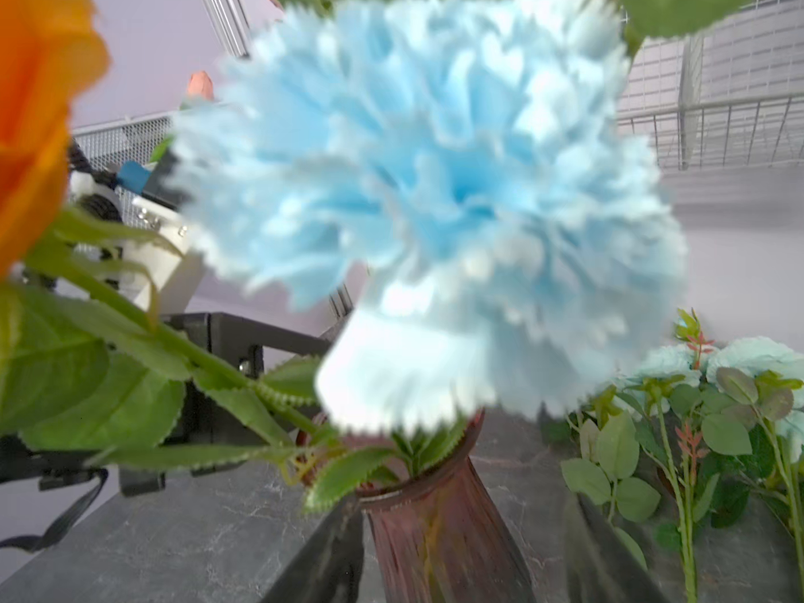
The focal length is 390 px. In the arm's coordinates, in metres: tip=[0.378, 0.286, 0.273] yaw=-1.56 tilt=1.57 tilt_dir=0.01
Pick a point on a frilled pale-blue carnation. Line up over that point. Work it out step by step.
Frilled pale-blue carnation: at (757, 354)
Going straight down, the gripper lands at: (460, 520)
Gap right in the picture ≈ 0.227 m
Gap up in the picture ≈ 0.217 m
Picture right, in the arm's axes = (cos(yaw), sin(yaw)) = (cos(-1.56), sin(-1.56)) = (0.011, -1.000)
Picture up, in the arm's axes = (-sin(yaw), cos(yaw)) = (1.000, 0.011)
Move = gap right × picture right + gap up × picture up = 0.227 × (0.011, -1.000) + 0.217 × (1.000, 0.011) = (0.219, -0.225) m
Goal = tip + move = (0.378, 0.286) + (0.219, -0.225) = (0.597, 0.061) m
Distance to move = √(0.219² + (-0.225)²) = 0.314 m
Lined up to begin with (within 0.02 m)? 0.314 ≥ 0.02, so no
